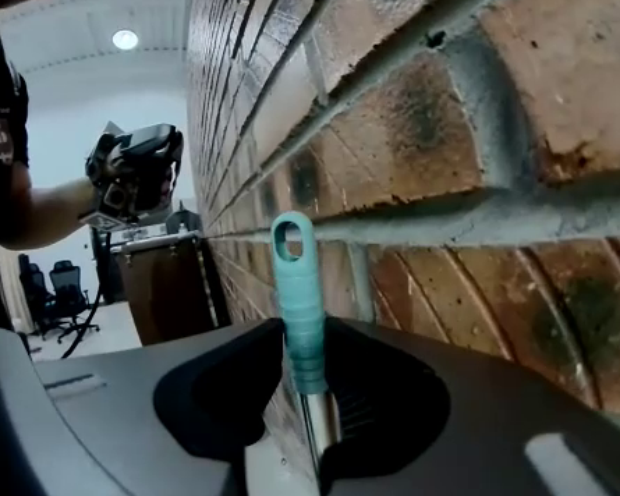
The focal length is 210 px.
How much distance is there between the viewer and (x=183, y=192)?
148.94 inches

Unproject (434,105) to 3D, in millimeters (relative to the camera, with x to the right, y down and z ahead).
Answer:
(39, -42, 50)

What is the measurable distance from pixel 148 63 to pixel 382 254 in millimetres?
6107

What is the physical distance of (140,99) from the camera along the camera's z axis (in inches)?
120.92

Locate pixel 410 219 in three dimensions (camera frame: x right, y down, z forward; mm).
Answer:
(36, -10, 71)

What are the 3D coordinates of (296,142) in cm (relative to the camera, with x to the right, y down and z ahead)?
(-0.9, -6.8, 12.6)

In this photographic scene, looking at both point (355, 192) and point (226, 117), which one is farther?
point (226, 117)

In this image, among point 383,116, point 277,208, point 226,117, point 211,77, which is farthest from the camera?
point 211,77

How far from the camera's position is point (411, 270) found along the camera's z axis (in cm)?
7.5

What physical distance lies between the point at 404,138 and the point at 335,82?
0.048 m

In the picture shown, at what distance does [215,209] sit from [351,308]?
0.623 meters

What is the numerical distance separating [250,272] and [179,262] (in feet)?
2.675

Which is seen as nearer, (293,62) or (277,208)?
(293,62)

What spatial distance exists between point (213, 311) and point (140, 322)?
441mm

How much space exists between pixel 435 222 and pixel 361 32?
0.266 ft

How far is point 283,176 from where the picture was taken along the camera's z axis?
0.499 ft

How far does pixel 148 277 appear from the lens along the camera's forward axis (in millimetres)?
843

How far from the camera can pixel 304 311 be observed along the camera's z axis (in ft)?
0.343

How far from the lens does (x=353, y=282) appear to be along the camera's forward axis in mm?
108

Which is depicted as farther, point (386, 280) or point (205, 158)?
point (205, 158)

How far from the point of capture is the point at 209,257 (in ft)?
4.401

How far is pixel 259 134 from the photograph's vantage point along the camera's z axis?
17.4cm

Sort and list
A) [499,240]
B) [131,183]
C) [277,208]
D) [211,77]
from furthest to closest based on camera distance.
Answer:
[211,77] > [131,183] > [277,208] > [499,240]
